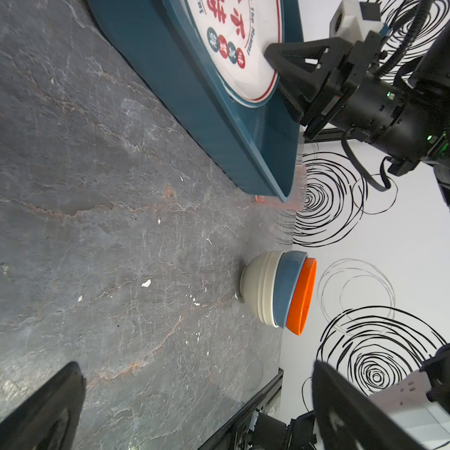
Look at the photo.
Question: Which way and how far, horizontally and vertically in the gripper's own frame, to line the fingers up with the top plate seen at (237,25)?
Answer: right by 4.5 centimetres, then up by 14.8 centimetres

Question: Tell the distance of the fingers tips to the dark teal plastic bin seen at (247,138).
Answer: approx 17.8 centimetres

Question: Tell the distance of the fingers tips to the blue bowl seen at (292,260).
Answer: approx 30.7 centimetres

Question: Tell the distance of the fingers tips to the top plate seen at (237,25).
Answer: approx 30.7 centimetres

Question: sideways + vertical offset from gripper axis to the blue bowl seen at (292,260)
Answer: right by 14.1 centimetres, then down by 11.5 centimetres

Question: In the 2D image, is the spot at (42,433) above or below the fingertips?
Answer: below

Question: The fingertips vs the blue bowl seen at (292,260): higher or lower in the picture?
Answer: lower

